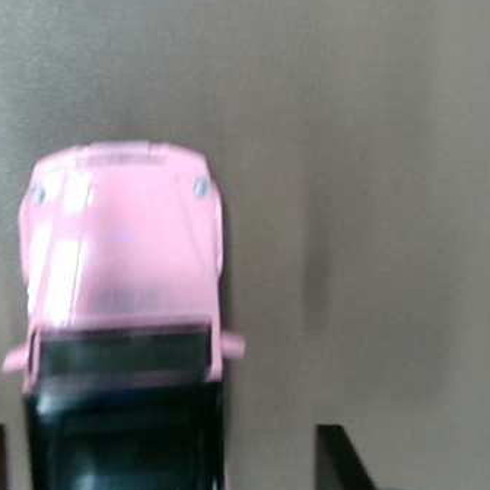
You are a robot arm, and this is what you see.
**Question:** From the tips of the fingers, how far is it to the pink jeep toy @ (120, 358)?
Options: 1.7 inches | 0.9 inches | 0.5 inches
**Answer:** 1.7 inches

